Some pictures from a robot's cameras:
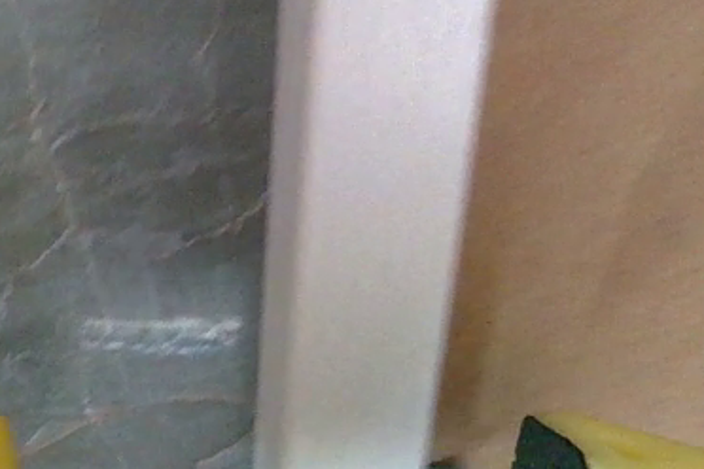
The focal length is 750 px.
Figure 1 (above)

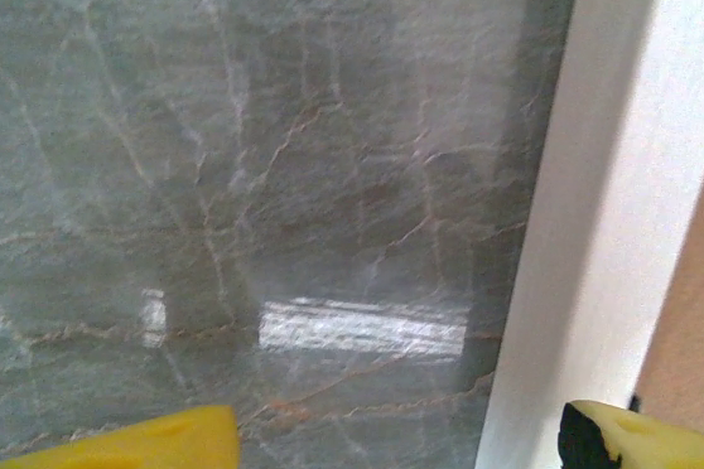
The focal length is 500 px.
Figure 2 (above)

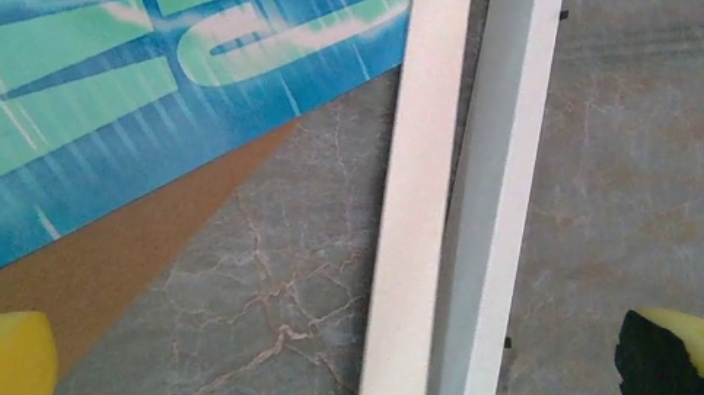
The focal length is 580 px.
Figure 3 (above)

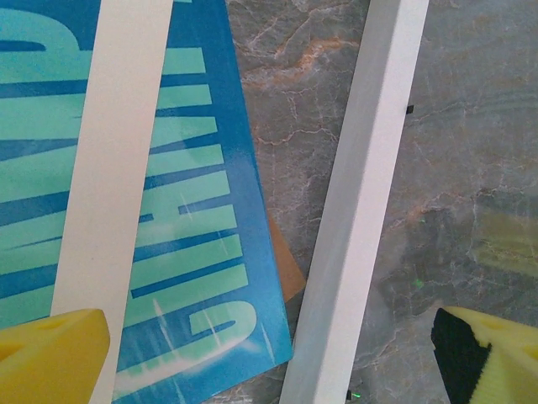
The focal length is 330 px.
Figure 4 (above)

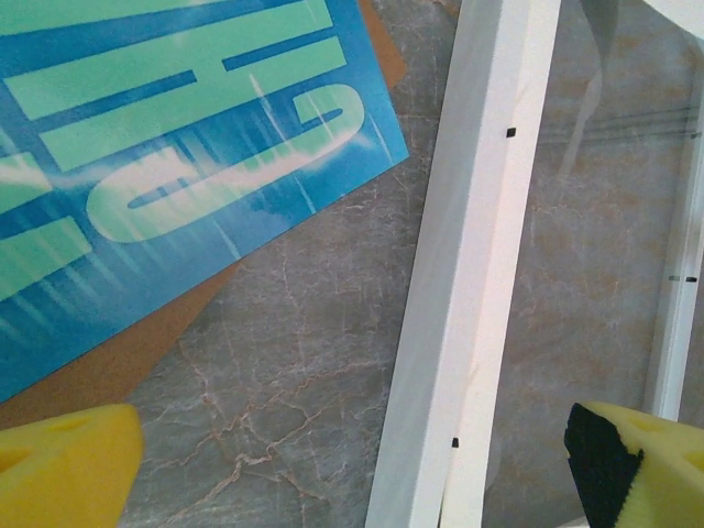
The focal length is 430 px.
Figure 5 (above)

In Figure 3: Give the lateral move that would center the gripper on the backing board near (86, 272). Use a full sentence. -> Measured left/right from the fingertips, the backing board near (86, 272) sits 6.7 cm to the left.
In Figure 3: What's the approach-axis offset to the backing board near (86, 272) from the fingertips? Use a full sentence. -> The approach-axis offset between the TCP and the backing board near (86, 272) is 5.1 cm.
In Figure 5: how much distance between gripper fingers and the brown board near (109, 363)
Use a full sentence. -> From the fingertips, the distance to the brown board near (109, 363) comes to 7.7 cm.
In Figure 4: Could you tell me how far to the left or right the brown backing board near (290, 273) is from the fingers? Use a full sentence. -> The left-right offset of the brown backing board near (290, 273) with respect to the end effector is 1.0 cm to the right.
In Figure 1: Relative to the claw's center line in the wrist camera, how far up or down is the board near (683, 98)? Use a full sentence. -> The gripper's vertical error to the board near (683, 98), expressed in its own frame, is 3.5 cm up.
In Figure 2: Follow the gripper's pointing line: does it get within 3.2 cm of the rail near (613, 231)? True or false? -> false
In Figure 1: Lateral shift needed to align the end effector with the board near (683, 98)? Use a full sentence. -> Taken left-right from the claw, the board near (683, 98) is located 6.1 cm to the right.
